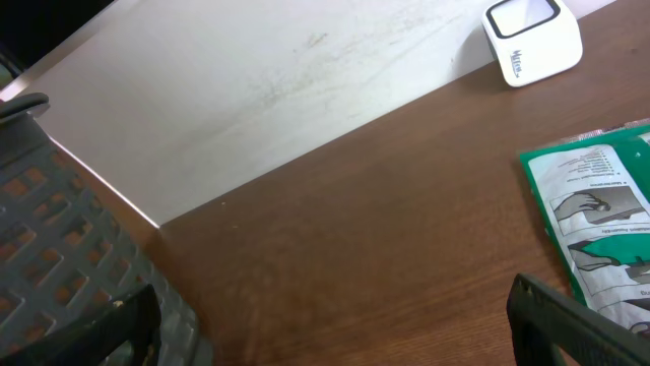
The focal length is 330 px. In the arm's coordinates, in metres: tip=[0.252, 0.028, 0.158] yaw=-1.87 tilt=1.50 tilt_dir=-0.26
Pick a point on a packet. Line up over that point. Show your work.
Packet: pixel (587, 173)
Where the gripper would land: below the image
Error right in the image ≈ 0.163 m
Error up in the image ≈ 0.166 m
Image right, in the arm's axes = (cos(yaw), sin(yaw)) = (cos(-1.87), sin(-1.87)) = (-0.295, -0.956)
Image up, in the arm's axes = (-sin(yaw), cos(yaw)) = (0.956, -0.295)
Move = error right × image right + error up × image up = 0.163 × (-0.295, -0.956) + 0.166 × (0.956, -0.295) = (0.111, -0.205) m
Goal = tip + move = (0.252, 0.028) + (0.111, -0.205) = (0.363, -0.177) m
Length of the move = √(0.111² + (-0.205)²) = 0.233 m
Lined up before the move (within 0.02 m)? 0.233 ≥ 0.02, so no
